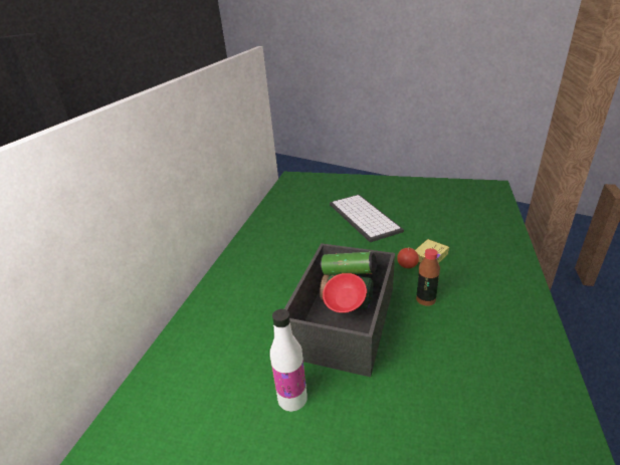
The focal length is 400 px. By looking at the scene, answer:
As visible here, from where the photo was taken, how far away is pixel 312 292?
1.032m

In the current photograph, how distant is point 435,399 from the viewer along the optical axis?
31.23 inches

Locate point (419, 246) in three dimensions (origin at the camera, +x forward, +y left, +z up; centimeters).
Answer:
(120.4, -33.2, -4.3)

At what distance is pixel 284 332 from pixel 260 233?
715mm

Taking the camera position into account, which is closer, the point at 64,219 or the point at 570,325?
the point at 64,219

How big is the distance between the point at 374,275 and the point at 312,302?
0.604 feet

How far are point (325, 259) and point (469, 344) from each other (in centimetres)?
38.8

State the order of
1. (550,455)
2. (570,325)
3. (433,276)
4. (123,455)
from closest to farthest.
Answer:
(550,455)
(123,455)
(433,276)
(570,325)

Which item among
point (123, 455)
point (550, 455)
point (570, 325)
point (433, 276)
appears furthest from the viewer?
point (570, 325)

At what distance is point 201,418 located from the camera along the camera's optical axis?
792mm

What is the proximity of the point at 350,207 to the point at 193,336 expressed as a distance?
0.742m

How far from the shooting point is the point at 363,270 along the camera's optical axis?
96.0cm

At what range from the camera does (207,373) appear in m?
0.886

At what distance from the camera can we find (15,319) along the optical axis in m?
0.666

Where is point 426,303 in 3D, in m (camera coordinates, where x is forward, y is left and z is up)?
(1.018, -0.299, -0.183)

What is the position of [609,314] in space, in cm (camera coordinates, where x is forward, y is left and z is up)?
(203.3, -153.4, -42.2)

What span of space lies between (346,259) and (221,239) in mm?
557

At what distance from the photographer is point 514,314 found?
97.4 cm

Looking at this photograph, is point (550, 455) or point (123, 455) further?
point (123, 455)

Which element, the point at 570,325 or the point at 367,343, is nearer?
the point at 367,343

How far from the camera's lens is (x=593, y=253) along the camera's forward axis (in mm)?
2136

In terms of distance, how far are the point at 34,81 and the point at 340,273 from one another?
6.828 feet

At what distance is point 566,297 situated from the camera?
215.9 cm
